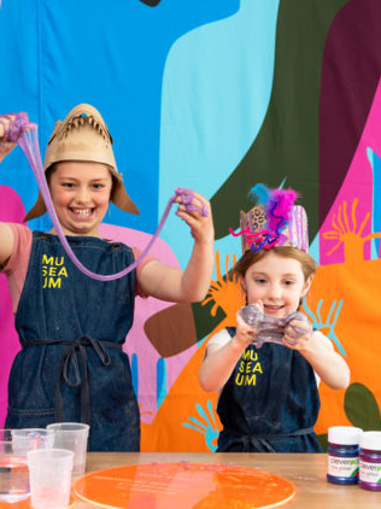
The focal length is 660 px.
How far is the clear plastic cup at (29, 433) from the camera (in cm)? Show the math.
Edge pixels: (12, 438), (54, 438)
Actual size ≈ 7.7 cm
Size in pixels = 54 - 12 = 42 px
Distance = focal length · actual size / size in pixels = 660 · 7.7 / 42 = 121.0 cm
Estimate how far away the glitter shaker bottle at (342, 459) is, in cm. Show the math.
Edge pixels: (346, 426), (342, 484)
Actual size ≈ 11.6 cm
Size in pixels = √((346 - 342)² + (484 - 426)²) = 58 px
Distance = focal length · actual size / size in pixels = 660 · 11.6 / 58 = 132.0 cm
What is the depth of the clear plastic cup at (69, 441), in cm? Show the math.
Edge pixels: (74, 422), (74, 476)
Actual size ≈ 10.7 cm
Size in pixels = 476 - 422 = 54 px
Distance = focal length · actual size / size in pixels = 660 · 10.7 / 54 = 130.8 cm
